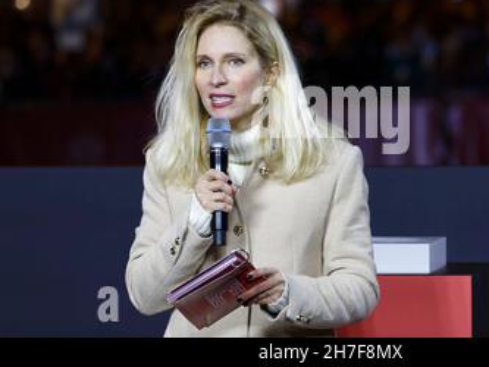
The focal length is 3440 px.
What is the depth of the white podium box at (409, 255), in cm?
1224.2
